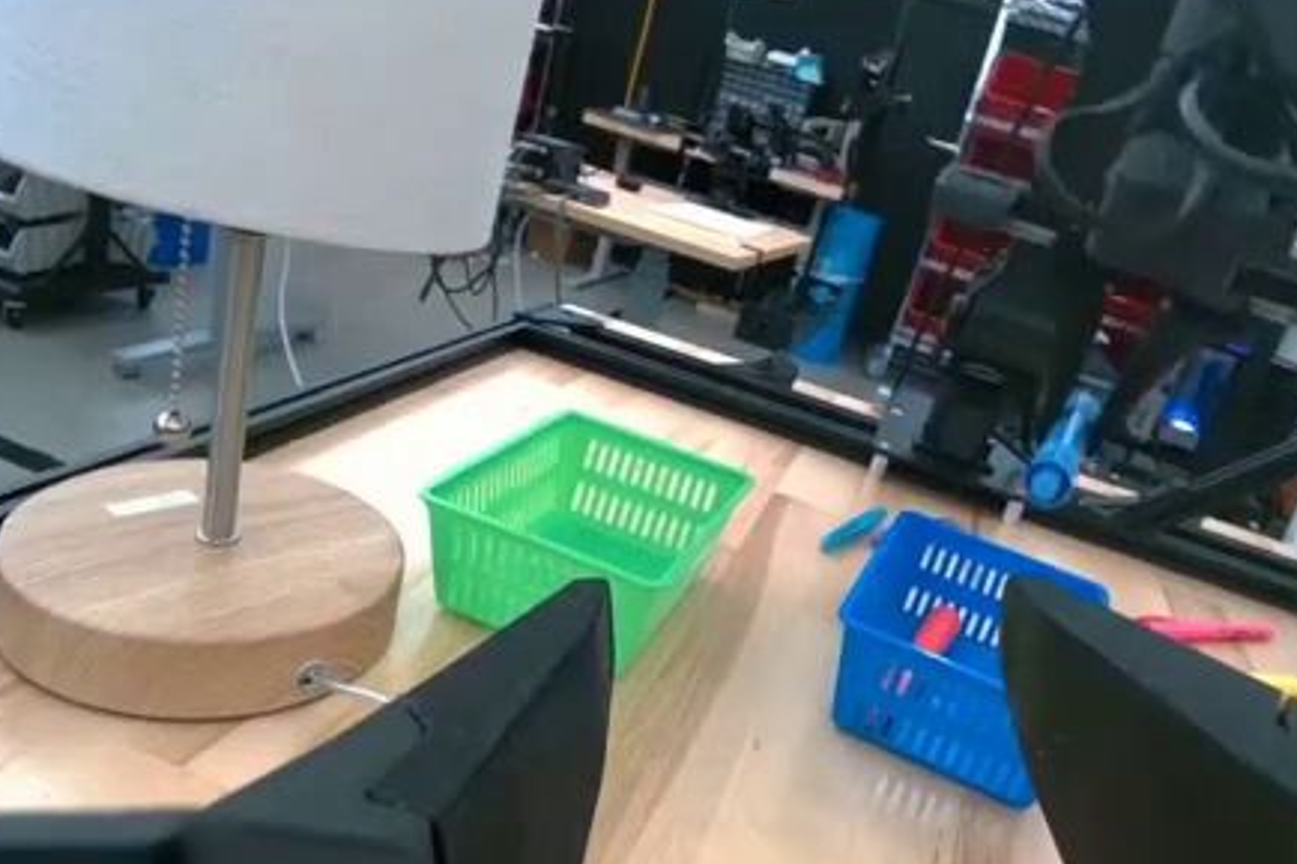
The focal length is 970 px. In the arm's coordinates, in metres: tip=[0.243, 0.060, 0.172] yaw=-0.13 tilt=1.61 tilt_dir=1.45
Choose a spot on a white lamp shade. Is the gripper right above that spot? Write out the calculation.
White lamp shade: pixel (243, 64)
Where the gripper would land: below the picture
Offset right in the picture ≈ -0.157 m
Offset up in the picture ≈ 0.182 m
Picture right, in the arm's axes = (cos(yaw), sin(yaw)) = (cos(-0.13), sin(-0.13)) = (0.992, -0.130)
Picture up, in the arm's axes = (-sin(yaw), cos(yaw)) = (0.130, 0.992)
Move = offset right × picture right + offset up × picture up = -0.157 × (0.992, -0.130) + 0.182 × (0.130, 0.992) = (-0.132, 0.201) m
Target = tip + move = (0.243, 0.060) + (-0.132, 0.201) = (0.111, 0.261) m
Distance to move = √((-0.132)² + 0.201²) = 0.240 m
Lined up (within 0.02 m)? 0.240 ≥ 0.02, so no
